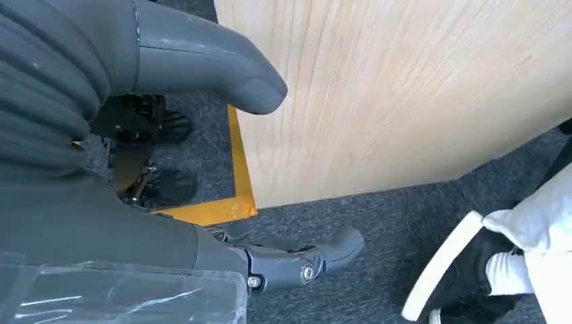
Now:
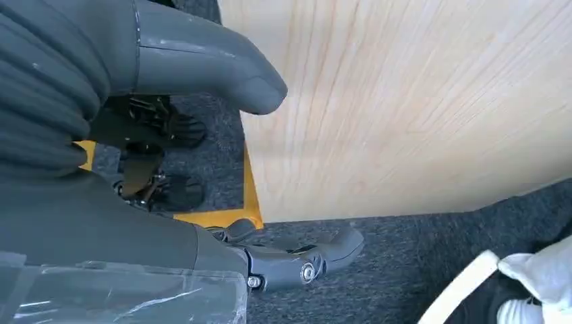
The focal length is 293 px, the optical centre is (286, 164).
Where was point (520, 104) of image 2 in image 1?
[489, 58]
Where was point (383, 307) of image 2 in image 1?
[380, 277]
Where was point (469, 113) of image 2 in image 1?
[444, 71]
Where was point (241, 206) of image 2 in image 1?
[233, 194]
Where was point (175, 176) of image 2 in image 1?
[165, 171]
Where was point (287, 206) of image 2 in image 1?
[279, 188]
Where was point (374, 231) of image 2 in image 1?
[364, 207]
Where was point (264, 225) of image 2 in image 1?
[258, 211]
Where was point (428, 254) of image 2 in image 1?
[418, 224]
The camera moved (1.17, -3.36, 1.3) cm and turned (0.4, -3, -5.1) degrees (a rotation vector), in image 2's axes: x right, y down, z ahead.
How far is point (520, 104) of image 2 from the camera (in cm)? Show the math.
Match in image 1: (489, 58)
Lens distortion: small
With the camera's turn undone = (489, 58) rotated by (-0.4, 3, 5.1) degrees = (521, 76)
Shift in y = 76 − 104 = -28 px
Pixels from centre = 76 − 164 = -88 px
Depth = (focal length × move down − pixels from centre × move ahead) ÷ shift = (293 × (-3.36) − (-88) × 1.3) ÷ (-28) = (-984.48 − (-114.4)) ÷ (-28) = -870.08 ÷ (-28) = 31.1 cm
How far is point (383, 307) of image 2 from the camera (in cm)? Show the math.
Match in image 1: (380, 277)
Lens distortion: small
With the camera's turn undone = (380, 277) rotated by (-0.4, 3, 5.1) degrees = (387, 290)
Shift in y = 290 − 307 = -17 px
Pixels from centre = 290 − 164 = 126 px
Depth = (focal length × move down − pixels from centre × move ahead) ÷ shift = (293 × (-3.36) − 126 × 1.3) ÷ (-17) = (-984.48 − 163.8) ÷ (-17) = -1148.28 ÷ (-17) = 67.5 cm
